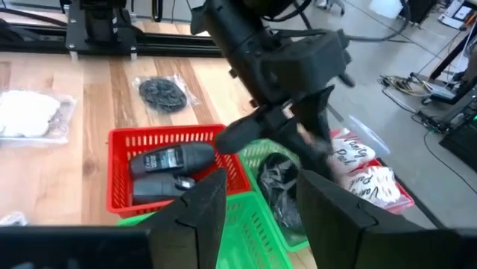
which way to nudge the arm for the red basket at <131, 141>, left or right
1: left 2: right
1
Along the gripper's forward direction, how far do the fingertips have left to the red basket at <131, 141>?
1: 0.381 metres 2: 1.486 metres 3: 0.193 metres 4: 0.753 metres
3
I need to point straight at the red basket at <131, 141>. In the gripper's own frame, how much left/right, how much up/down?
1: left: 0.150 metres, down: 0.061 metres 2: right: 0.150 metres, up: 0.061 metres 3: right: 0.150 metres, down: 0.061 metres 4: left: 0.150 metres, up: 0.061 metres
1
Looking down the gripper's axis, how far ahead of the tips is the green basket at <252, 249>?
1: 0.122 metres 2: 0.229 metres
1
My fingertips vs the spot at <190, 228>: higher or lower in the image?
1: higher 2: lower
1
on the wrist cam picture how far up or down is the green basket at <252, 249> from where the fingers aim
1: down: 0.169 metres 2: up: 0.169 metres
1
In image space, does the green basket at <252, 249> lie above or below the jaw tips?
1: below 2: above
1
